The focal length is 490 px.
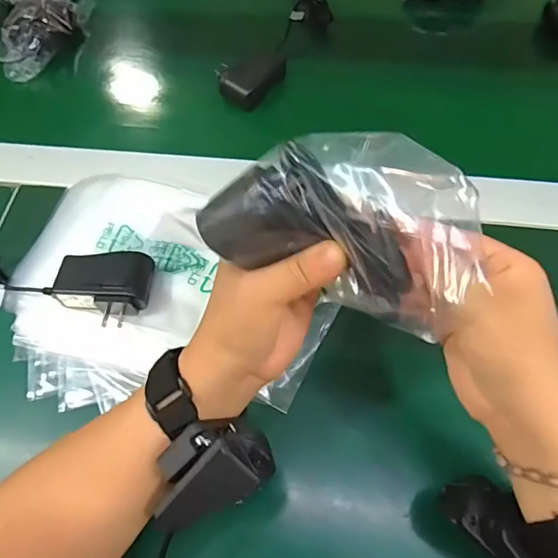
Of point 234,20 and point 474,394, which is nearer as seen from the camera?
point 474,394

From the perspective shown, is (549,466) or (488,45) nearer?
(549,466)

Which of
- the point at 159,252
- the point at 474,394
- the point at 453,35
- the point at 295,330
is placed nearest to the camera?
the point at 474,394

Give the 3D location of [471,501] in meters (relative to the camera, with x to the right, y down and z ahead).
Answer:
(0.107, 0.124, 0.276)

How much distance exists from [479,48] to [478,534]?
1.957 ft

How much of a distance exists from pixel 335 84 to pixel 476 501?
52.3 centimetres

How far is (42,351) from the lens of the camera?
39.3 cm

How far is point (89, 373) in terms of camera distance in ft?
1.249

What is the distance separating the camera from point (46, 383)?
0.382 metres

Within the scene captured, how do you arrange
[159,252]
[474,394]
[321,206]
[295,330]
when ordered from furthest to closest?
[159,252] > [295,330] > [474,394] > [321,206]

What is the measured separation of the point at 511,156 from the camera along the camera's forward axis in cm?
71.6

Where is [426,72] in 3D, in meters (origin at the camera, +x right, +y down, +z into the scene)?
(0.197, -0.278, 0.658)

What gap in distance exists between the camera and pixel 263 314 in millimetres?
253

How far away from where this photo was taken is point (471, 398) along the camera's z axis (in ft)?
0.841

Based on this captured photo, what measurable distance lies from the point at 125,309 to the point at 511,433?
27.8cm

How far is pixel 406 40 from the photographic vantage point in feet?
2.058

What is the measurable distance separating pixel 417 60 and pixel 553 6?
15.8 cm

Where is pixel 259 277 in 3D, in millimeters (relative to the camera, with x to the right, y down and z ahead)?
(-10, -1, 246)

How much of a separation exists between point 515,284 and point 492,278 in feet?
0.035

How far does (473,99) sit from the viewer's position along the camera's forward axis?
67.9cm

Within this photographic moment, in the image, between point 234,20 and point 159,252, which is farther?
point 234,20

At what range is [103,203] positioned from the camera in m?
0.435

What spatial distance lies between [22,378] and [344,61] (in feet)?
1.690
